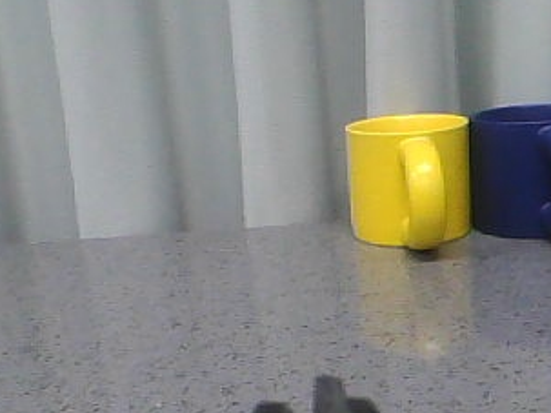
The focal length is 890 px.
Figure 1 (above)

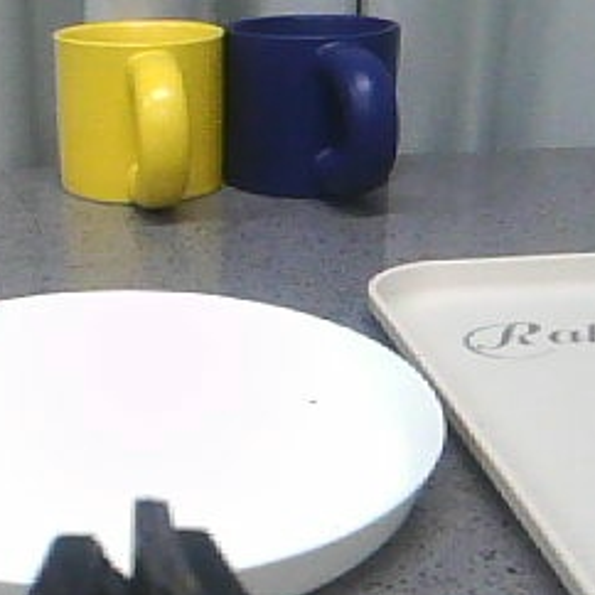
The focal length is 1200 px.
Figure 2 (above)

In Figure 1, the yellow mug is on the right.
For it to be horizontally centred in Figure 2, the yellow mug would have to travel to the right.
